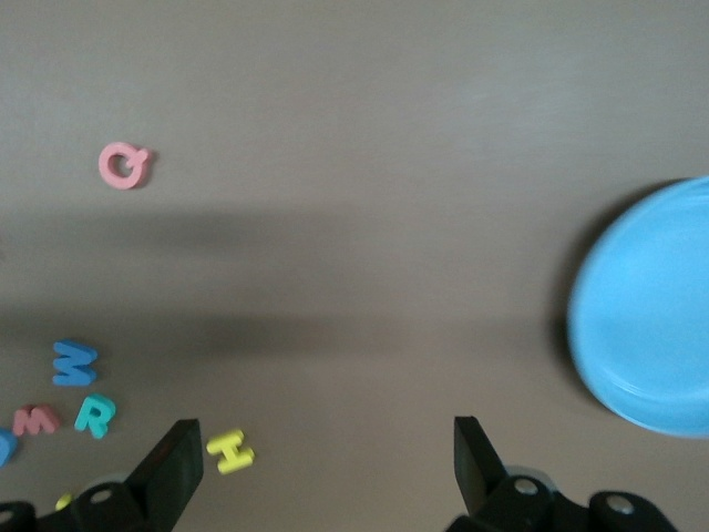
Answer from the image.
Query: Estimate the distance between the fingertips and the blue plate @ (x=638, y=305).
Result: about 27.7 cm
